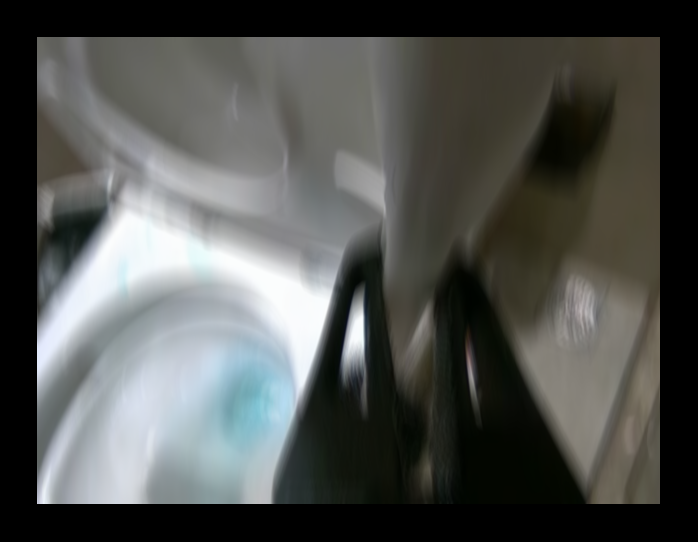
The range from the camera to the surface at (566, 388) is 803 mm.
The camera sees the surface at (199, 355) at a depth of 639 mm.
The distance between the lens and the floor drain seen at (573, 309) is 860 mm.
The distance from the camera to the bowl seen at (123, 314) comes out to 562 mm.
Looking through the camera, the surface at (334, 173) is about 327 mm away.
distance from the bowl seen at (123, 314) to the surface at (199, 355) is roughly 117 mm
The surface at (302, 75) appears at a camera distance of 256 mm.
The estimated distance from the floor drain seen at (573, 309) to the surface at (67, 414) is 795 mm.
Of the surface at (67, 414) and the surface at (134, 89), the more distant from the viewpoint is the surface at (67, 414).
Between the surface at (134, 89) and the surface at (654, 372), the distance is 798 mm.
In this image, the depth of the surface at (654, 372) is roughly 739 mm.
